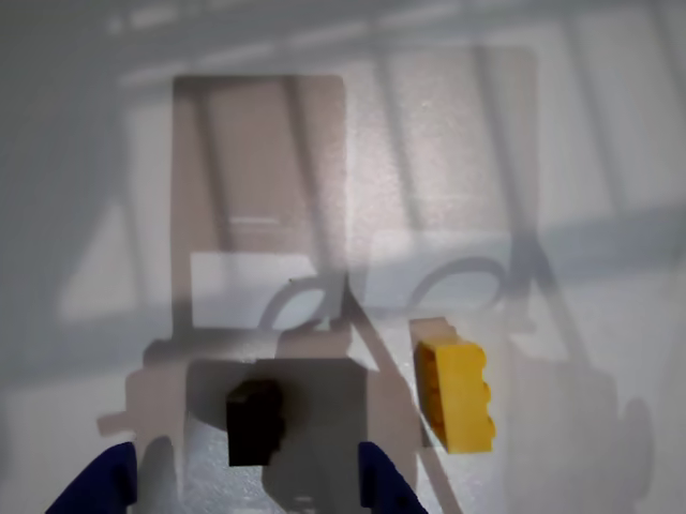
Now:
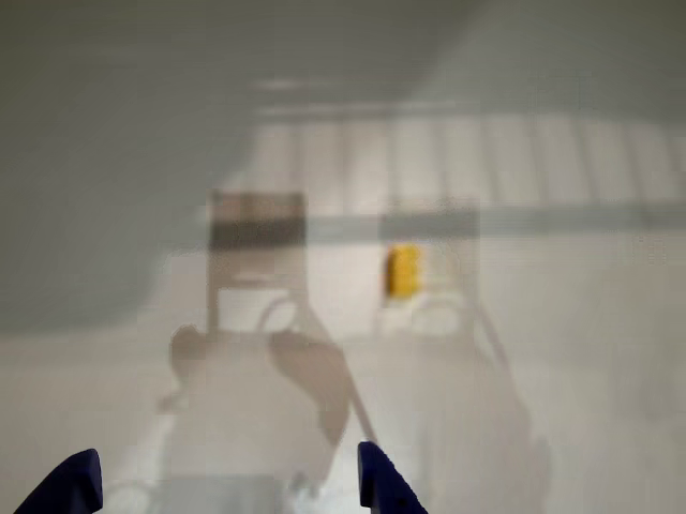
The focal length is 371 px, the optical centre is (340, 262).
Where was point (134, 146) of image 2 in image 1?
out of view
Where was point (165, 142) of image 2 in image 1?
out of view
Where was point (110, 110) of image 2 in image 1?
out of view
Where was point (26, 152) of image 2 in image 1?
out of view
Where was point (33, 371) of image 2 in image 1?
out of view
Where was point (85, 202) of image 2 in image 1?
out of view
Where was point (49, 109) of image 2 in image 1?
out of view
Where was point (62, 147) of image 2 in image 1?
out of view
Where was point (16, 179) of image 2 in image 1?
out of view
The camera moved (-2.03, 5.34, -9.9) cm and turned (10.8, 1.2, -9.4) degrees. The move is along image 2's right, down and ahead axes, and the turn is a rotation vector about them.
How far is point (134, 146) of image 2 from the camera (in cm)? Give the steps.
In image 1: out of view, so can't triangulate
Depth by eye: about 22.4 cm
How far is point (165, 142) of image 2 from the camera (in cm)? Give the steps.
In image 1: out of view, so can't triangulate
Depth by eye: about 22.5 cm
